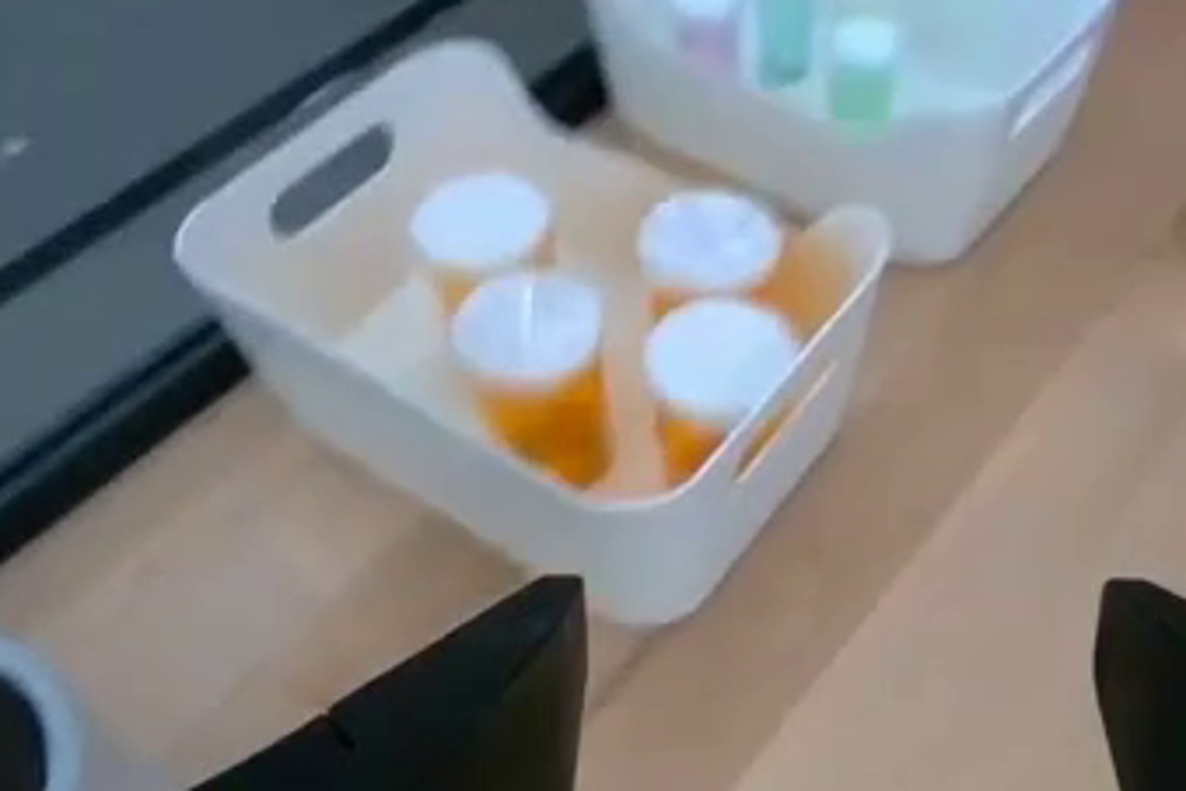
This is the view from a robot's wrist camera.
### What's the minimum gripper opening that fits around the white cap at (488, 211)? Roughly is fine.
5 centimetres.

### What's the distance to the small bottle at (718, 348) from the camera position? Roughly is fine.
34 centimetres.

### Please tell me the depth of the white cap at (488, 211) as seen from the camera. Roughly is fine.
38 centimetres.

